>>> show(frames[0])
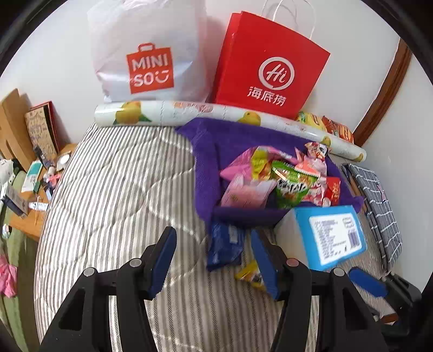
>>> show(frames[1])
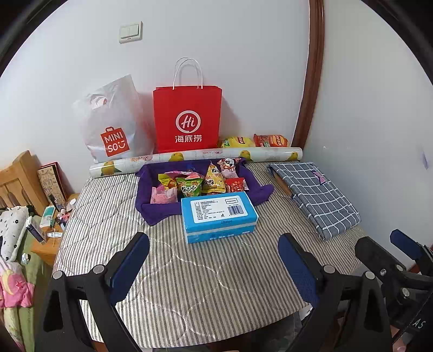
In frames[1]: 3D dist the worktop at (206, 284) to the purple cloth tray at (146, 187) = 296mm
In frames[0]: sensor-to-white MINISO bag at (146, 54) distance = 208mm
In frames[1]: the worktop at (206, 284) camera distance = 276mm
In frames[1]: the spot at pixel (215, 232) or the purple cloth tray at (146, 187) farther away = The purple cloth tray at (146, 187)
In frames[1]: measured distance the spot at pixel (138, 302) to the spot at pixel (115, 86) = 537mm
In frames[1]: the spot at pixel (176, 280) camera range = 277mm
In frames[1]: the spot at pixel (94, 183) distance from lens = 483mm
